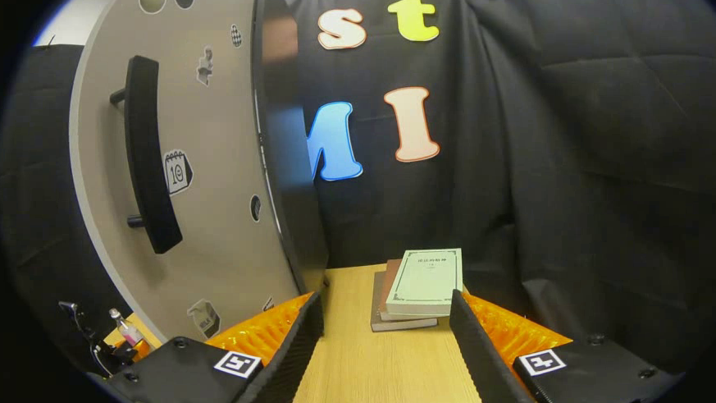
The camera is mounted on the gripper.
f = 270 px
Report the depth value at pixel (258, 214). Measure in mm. approximately 361 mm
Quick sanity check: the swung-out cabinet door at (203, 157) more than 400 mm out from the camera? no
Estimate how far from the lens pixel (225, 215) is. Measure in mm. approximately 279 mm
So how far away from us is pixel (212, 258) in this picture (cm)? approximately 23.9 cm
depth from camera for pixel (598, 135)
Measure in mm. approximately 394 mm
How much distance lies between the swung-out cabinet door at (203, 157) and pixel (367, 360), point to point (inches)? approximately 19.5 in
